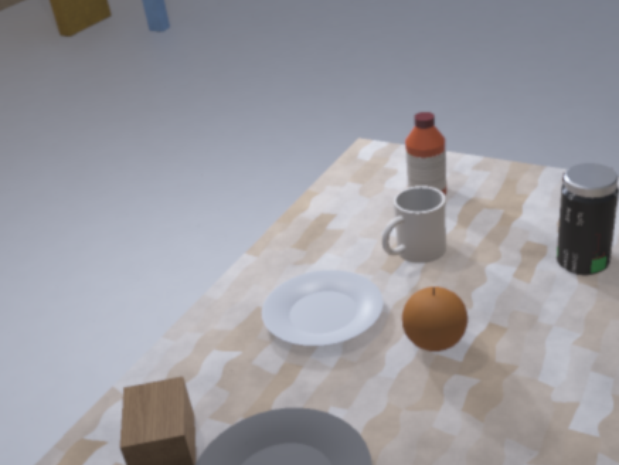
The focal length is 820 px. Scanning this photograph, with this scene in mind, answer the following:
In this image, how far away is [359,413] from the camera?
892 millimetres

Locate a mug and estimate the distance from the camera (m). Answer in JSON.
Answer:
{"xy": [418, 227], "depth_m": 1.084}

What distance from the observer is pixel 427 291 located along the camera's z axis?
37.22 inches

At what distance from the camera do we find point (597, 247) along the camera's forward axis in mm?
1017

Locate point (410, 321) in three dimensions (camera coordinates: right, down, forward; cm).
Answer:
(11.5, 10.2, 93.4)

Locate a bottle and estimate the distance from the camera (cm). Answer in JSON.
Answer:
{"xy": [425, 153], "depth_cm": 120.1}

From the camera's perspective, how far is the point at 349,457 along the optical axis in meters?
0.826

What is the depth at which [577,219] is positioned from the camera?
39.47 inches

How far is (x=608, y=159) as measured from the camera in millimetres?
2569

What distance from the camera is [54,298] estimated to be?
7.478 feet

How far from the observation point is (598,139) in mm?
2686

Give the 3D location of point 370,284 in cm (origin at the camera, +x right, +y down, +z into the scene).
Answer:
(7.9, 6.7, 106.5)

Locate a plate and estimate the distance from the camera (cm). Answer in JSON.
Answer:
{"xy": [322, 308], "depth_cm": 105.1}

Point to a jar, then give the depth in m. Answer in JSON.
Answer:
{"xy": [587, 219], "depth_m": 0.996}
